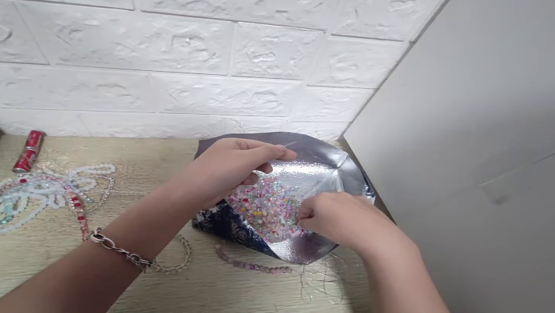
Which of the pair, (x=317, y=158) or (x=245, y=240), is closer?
(x=245, y=240)

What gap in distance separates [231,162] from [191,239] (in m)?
0.15

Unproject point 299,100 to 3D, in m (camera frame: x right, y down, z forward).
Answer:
(0.030, -0.107, 0.386)

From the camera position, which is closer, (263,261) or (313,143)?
(263,261)

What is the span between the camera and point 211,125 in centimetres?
38.9

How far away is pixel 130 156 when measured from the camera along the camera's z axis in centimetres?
33.5

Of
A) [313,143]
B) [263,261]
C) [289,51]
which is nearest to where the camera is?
[263,261]

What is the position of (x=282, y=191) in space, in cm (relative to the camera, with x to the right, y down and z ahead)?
(0.7, 6.4, 34.6)

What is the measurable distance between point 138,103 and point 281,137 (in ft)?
0.66

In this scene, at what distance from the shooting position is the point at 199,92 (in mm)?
332

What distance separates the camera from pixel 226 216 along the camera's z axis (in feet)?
0.81

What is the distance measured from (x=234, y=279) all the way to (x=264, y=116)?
0.30 metres

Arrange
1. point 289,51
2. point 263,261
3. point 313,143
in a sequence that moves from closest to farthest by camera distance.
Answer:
point 263,261 < point 289,51 < point 313,143

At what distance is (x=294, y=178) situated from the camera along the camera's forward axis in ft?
1.20

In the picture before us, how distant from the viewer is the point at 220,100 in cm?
35.0

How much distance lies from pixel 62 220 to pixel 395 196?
1.314 ft

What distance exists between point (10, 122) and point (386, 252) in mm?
498

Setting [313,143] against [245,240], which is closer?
[245,240]

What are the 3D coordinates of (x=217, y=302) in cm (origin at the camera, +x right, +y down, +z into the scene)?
(-5.6, 18.5, 21.4)

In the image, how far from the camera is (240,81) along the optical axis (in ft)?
1.09

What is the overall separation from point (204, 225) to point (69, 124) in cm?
28.3

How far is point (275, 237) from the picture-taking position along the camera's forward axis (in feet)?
0.92

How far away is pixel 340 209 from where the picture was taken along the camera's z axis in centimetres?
23.7
